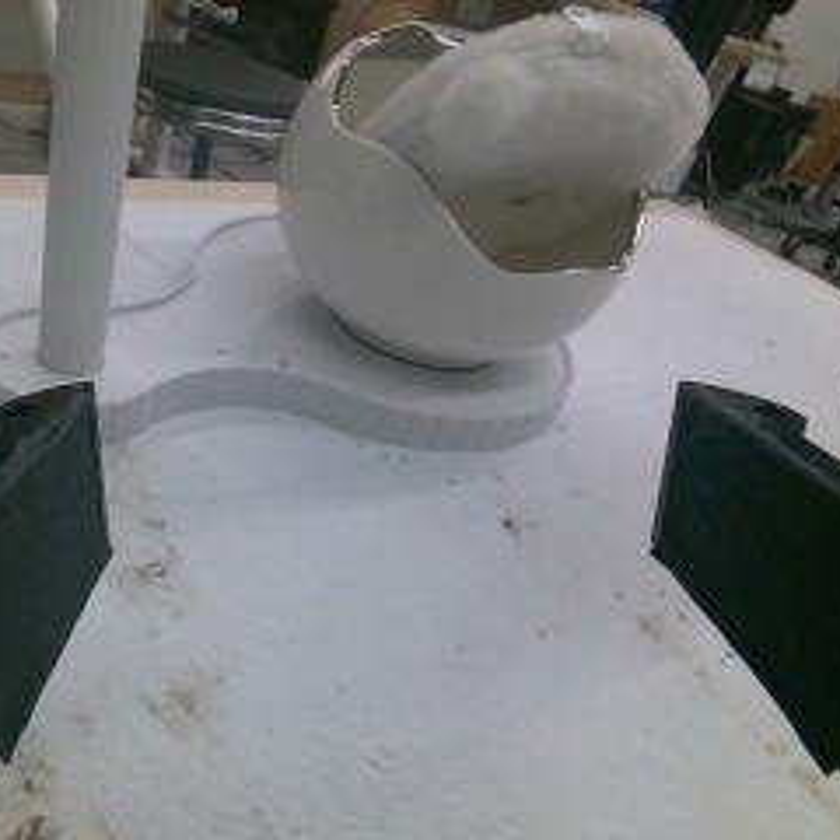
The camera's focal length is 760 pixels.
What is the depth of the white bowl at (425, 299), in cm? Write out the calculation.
Real size ≈ 12.2 cm
Edges: (303, 104), (574, 325)
Size in pixels = √((574 − 303)² + (325 − 104)²) = 350 px
Distance = focal length × real size / size in pixels = 760 × 12.2 / 350 = 26.5 cm
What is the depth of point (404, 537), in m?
0.233
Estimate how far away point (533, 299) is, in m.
0.249
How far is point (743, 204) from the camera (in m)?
3.551
